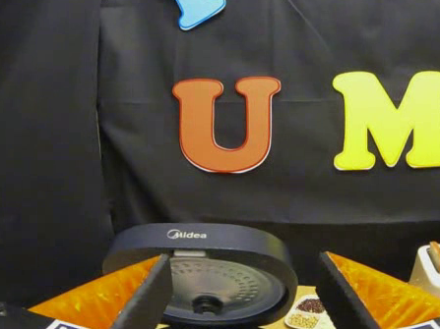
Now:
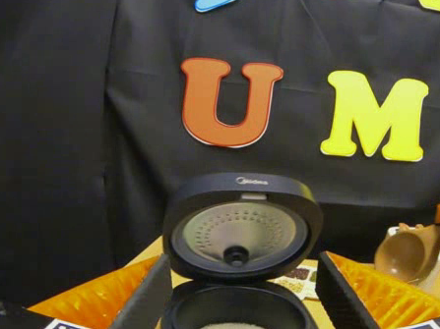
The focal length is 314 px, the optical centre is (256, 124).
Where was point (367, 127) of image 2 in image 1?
[385, 133]
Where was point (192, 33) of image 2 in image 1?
[180, 54]
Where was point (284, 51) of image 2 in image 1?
[280, 59]
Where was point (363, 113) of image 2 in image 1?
[378, 117]
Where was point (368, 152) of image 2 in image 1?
[390, 162]
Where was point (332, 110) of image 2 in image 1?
[342, 119]
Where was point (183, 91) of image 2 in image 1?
[178, 117]
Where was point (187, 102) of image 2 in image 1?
[183, 129]
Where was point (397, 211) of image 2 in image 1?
[429, 225]
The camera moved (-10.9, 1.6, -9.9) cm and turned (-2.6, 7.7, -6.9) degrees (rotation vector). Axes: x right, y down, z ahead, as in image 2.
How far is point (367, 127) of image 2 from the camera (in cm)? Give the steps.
Match in image 1: (385, 133)
Lens distortion: too large to triangulate
Depth by eye ~ 91.7 cm
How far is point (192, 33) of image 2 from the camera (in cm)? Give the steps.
Match in image 1: (180, 54)
Lens distortion: too large to triangulate
Depth by eye ~ 94.9 cm
